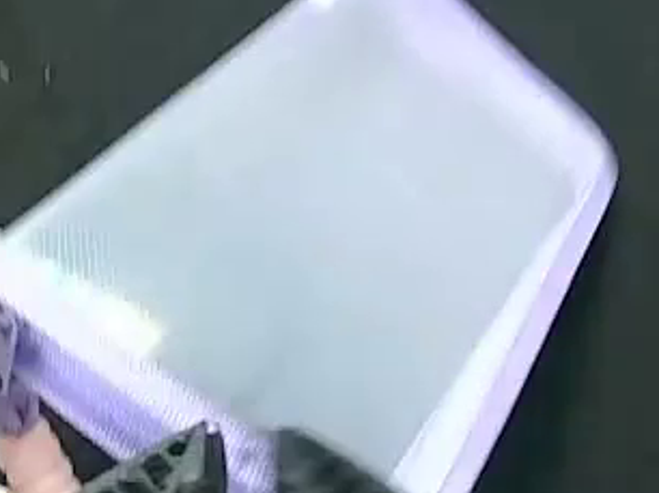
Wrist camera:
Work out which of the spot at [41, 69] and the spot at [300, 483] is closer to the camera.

The spot at [300, 483] is the nearer one.

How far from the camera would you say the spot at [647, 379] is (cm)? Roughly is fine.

Maybe 32 centimeters.

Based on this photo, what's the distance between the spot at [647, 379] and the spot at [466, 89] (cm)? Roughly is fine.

Roughly 11 centimeters.

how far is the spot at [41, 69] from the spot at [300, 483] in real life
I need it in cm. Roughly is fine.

~25 centimeters

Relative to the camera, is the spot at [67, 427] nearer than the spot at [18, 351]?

No

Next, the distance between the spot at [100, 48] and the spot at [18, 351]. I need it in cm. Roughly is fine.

I get 16 centimeters.

